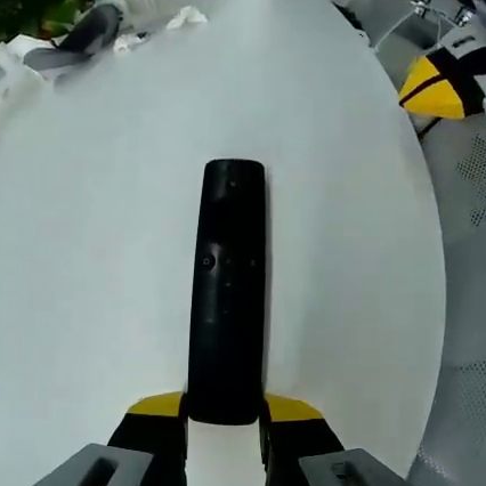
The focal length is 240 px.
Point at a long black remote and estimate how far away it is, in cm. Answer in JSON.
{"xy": [229, 274], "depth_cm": 11.6}
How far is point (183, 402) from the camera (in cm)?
9.3
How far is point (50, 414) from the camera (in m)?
0.125
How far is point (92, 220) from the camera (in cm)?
15.4
